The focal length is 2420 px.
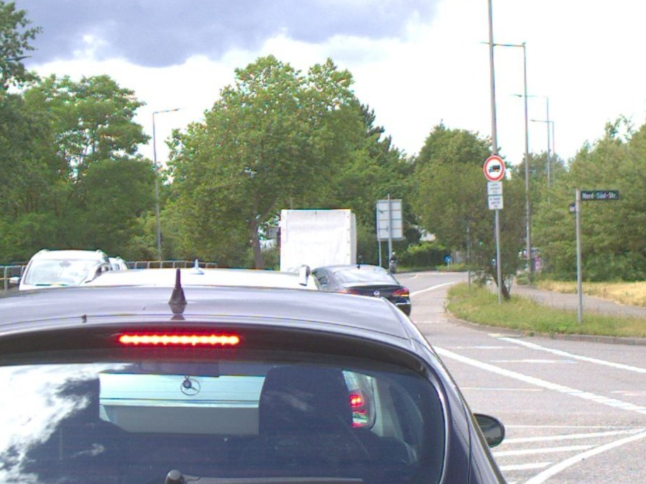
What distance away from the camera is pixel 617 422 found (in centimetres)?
2332

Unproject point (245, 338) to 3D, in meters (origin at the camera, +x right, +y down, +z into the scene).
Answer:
(-0.17, 0.21, 5.29)

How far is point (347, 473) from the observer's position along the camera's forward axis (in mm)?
5482

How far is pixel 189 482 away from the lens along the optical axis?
215 inches

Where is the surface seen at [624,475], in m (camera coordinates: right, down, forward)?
(2.19, 1.69, 17.74)

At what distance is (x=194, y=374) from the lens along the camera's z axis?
5121mm

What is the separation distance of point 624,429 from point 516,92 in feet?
148

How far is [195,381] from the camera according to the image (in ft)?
16.7

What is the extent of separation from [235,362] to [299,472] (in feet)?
1.35

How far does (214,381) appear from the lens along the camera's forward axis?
5092 mm

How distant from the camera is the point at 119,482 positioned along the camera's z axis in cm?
537

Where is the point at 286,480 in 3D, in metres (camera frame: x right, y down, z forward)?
(-0.08, 0.54, 5.52)

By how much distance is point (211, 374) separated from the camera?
514 cm

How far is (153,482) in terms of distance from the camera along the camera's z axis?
5.43 m
